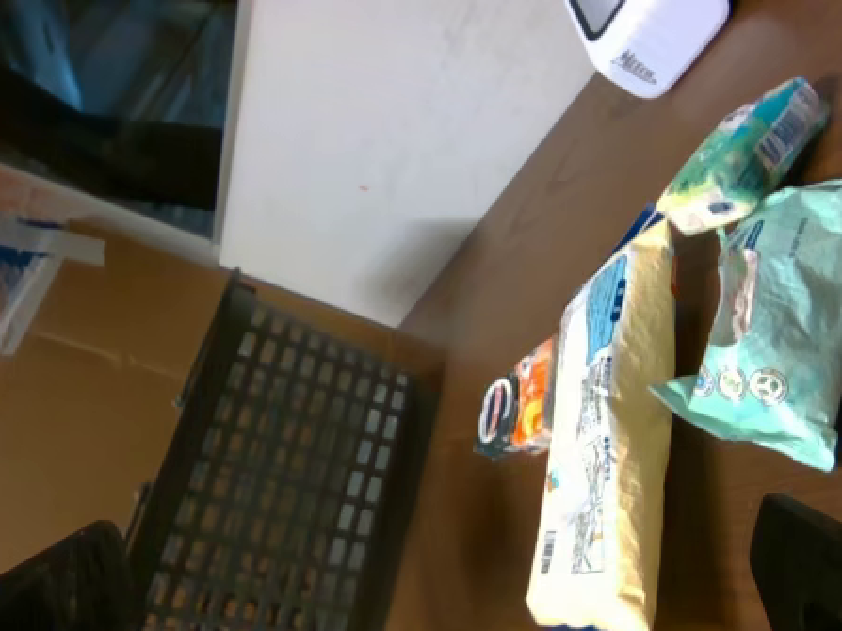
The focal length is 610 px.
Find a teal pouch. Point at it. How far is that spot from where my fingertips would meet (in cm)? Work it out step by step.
Where the fingertips would meet: pixel (424, 560), depth ≈ 9.5 cm
Teal pouch: pixel (760, 396), depth ≈ 23.4 cm
Forward = object depth - fingertip depth = 23.4 - 9.5 = 13.9 cm
Right of the fingertips ≈ 12.9 cm
Down from the fingertips ≈ -1.2 cm
Total distance = √(forward² + right² + down²) = √(13.9² + 12.9² + (-1.2)²) = 19.0 cm
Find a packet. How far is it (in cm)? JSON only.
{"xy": [735, 170], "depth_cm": 27.6}
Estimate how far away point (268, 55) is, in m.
0.680
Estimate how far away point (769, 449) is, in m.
0.262
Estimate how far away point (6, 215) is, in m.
0.992
